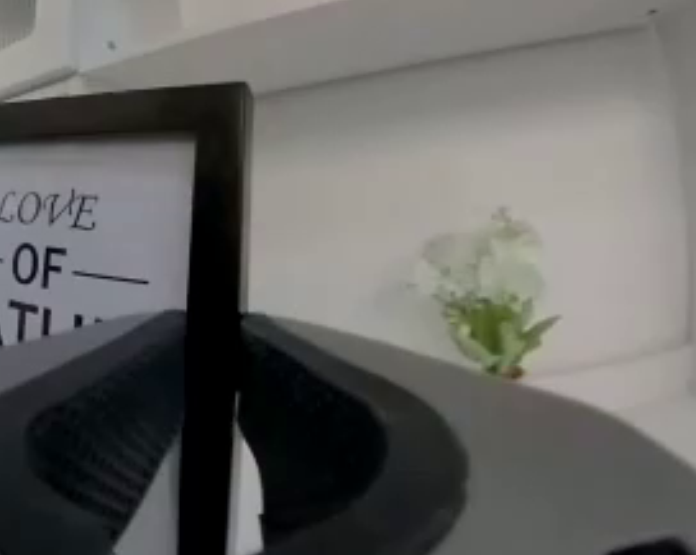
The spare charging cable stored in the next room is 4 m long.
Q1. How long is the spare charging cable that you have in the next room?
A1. 4 m

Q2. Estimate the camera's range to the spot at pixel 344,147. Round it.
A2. Roughly 52 centimeters.

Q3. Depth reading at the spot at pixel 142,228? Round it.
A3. Roughly 11 centimeters.

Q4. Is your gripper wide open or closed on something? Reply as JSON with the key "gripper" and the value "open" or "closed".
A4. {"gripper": "closed"}

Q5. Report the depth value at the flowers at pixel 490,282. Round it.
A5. Roughly 35 centimeters.

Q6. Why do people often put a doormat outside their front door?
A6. It lets people wipe dirt and water off their shoes before they come inside.

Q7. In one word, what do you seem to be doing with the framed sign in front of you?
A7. Grasping

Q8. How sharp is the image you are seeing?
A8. Somewhat blurry and soft

